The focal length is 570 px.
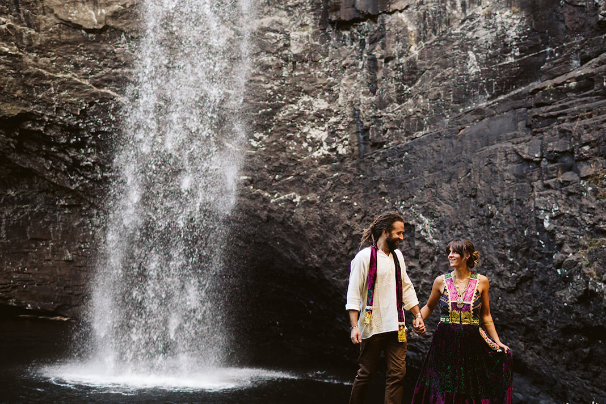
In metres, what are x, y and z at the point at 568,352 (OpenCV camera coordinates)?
(3.25, 1.85, 6.91)

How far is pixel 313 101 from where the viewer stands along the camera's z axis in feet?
35.8

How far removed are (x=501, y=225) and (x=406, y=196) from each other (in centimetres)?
190

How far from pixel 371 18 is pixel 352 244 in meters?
4.21

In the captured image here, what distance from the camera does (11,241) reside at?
1374cm

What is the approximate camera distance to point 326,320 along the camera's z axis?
1132 centimetres

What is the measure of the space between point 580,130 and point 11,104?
10.9 meters

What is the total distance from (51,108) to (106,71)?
1.41 metres

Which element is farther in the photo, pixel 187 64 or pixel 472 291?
pixel 187 64

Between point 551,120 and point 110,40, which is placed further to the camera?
point 110,40

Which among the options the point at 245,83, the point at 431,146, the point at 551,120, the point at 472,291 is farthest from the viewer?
the point at 245,83

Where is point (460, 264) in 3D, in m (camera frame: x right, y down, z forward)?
(1.30, 0.52, 4.68)

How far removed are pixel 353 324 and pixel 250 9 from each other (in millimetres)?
8887

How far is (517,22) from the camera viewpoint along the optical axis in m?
8.48

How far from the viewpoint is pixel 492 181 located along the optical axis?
807 cm

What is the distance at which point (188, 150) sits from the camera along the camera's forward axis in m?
11.6

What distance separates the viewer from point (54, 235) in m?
13.7

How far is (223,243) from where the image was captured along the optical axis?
1154 cm

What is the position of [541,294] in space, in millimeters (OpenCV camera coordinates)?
(3091, 1201, 7291)

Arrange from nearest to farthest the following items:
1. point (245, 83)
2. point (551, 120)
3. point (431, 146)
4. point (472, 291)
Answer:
point (472, 291) < point (551, 120) < point (431, 146) < point (245, 83)

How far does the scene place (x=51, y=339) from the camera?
503 inches

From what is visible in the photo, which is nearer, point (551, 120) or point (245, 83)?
point (551, 120)

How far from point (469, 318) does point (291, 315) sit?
7536mm
